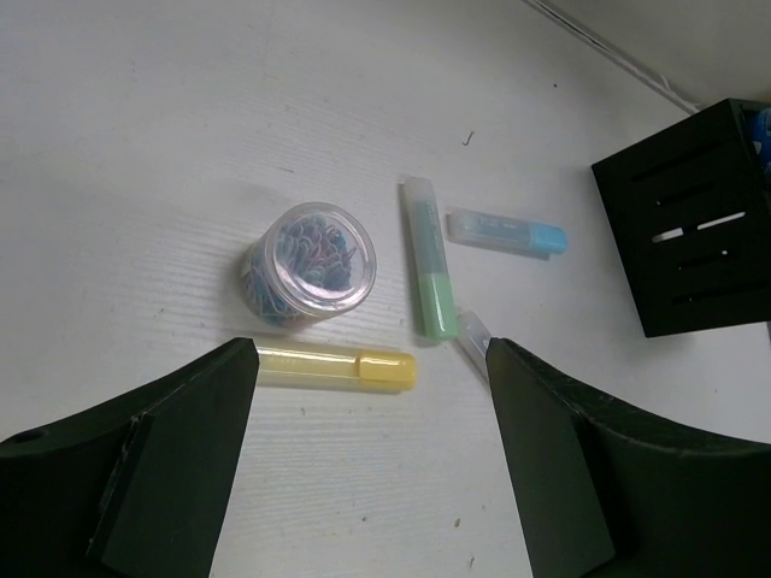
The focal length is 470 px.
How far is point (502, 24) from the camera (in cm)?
45.7
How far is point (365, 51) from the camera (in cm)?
35.2
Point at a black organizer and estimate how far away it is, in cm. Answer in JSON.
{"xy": [687, 195], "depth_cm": 42.2}
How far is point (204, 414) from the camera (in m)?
0.108
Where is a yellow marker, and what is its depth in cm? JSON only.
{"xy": [290, 364], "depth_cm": 26.0}
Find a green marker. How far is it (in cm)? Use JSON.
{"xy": [437, 304], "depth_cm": 31.6}
